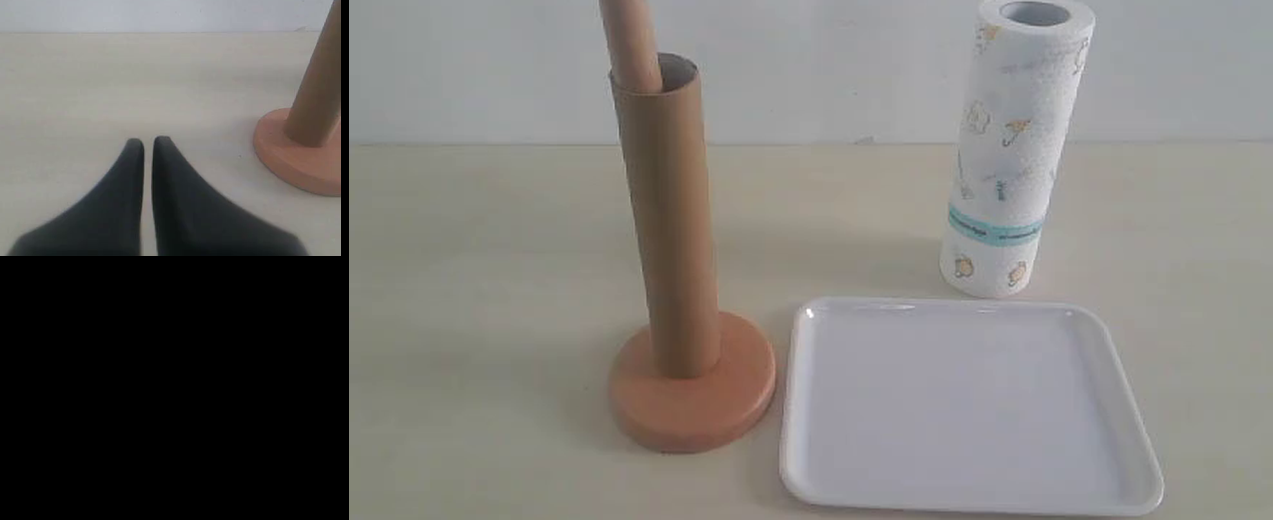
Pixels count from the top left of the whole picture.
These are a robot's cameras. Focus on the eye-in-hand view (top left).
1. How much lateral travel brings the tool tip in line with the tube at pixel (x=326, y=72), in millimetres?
171 right
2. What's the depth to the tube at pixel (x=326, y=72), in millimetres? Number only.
309
